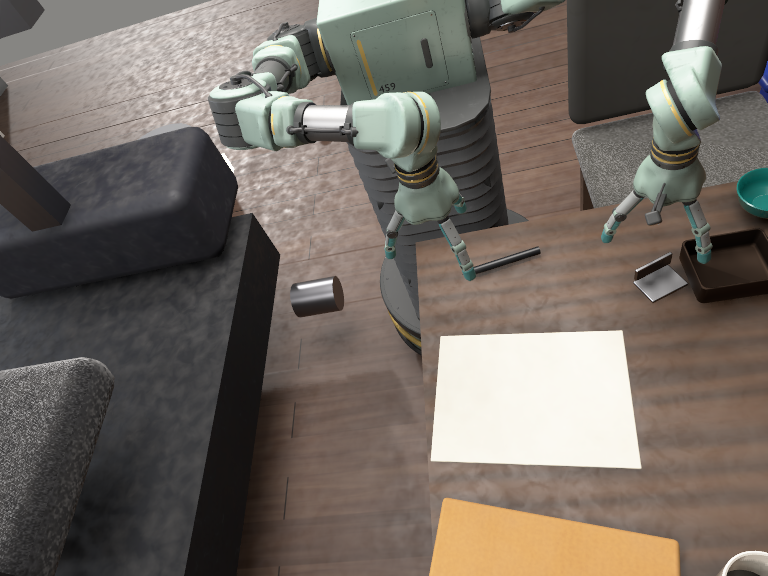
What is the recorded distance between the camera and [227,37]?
378.3cm

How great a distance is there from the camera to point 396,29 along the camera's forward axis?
1038 mm

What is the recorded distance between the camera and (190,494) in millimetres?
1272

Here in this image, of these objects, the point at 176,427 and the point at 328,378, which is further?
the point at 328,378

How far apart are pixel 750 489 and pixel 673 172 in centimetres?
45.4

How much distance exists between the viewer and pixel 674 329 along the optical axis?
0.936 meters

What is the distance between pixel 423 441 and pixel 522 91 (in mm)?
1721

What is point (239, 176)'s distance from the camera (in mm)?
2803

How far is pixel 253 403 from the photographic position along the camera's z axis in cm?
159.2

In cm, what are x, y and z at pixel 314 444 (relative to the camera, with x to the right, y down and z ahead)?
(-22.8, 51.3, 181.6)

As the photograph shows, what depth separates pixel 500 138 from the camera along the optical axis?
95.96 inches

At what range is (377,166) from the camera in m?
1.155

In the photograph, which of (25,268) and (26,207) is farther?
(25,268)

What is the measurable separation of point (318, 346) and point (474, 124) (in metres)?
1.180

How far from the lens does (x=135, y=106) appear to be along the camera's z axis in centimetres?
355.8

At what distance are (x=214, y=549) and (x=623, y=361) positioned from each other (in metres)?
0.997

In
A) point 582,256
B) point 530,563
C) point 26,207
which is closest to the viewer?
point 530,563

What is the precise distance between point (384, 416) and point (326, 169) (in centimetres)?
132.1

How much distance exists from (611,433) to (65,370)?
106.5 centimetres

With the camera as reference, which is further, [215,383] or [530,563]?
[215,383]

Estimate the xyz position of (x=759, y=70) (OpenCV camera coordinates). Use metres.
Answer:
(1.013, -0.587, 1.496)

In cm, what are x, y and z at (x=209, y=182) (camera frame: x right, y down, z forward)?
(-52.4, -31.7, 166.5)

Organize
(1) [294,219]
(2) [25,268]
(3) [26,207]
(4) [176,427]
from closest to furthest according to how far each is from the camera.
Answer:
(4) [176,427]
(3) [26,207]
(2) [25,268]
(1) [294,219]
